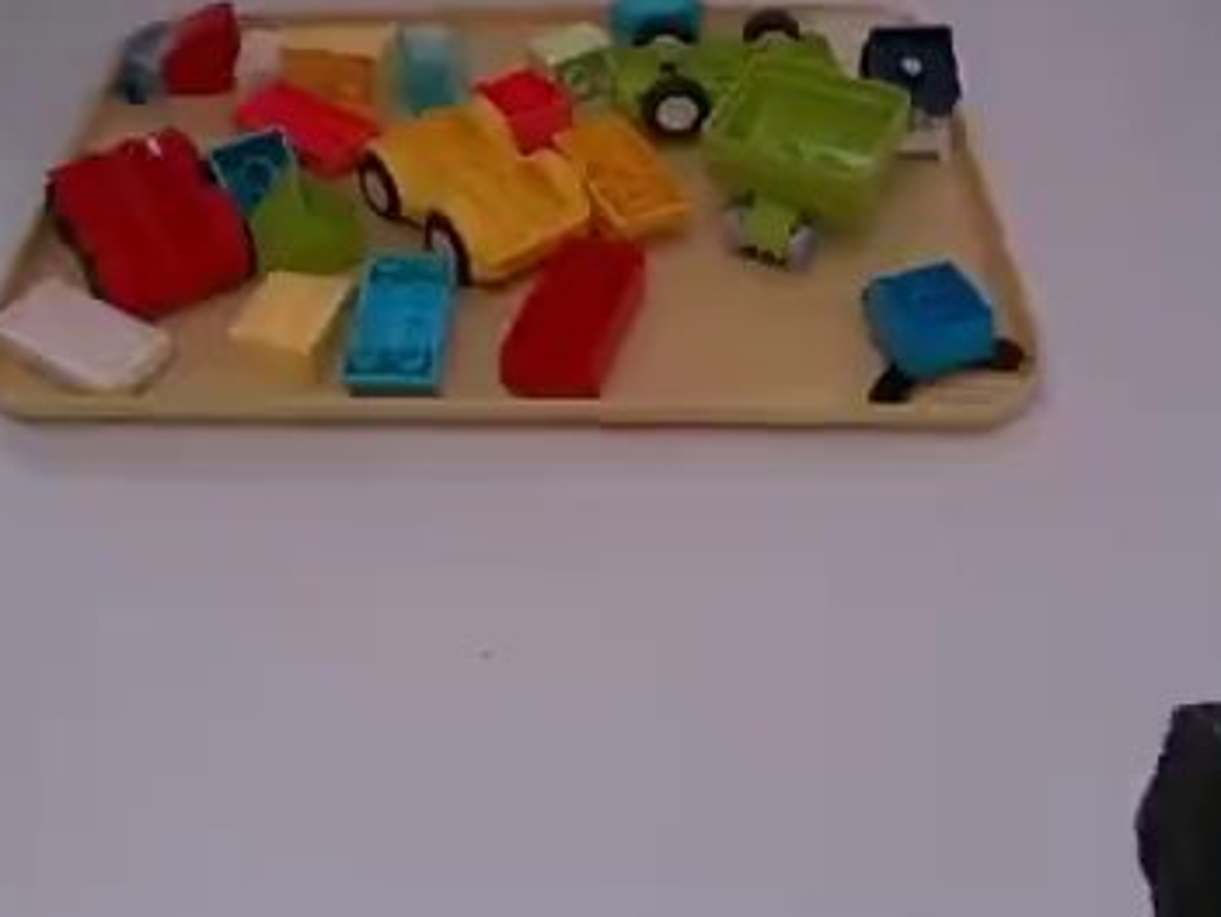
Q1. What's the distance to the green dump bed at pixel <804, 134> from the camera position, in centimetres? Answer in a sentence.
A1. Seen from the camera, the green dump bed at pixel <804, 134> lies at a depth of 52.4 centimetres.

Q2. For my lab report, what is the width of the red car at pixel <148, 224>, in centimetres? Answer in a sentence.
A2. To fit around the red car at pixel <148, 224>, the fingers should spread 6.0 centimetres.

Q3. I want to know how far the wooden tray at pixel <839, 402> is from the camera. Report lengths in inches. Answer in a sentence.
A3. The estimated depth of the wooden tray at pixel <839, 402> from the camera is 18.3 inches.

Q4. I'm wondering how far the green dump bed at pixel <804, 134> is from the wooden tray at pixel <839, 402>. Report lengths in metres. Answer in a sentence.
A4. The straight-line distance between the wooden tray at pixel <839, 402> and the green dump bed at pixel <804, 134> is 0.114 metres.

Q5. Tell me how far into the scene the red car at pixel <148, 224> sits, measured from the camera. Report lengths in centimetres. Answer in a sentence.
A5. The estimated depth of the red car at pixel <148, 224> from the camera is 51.6 centimetres.

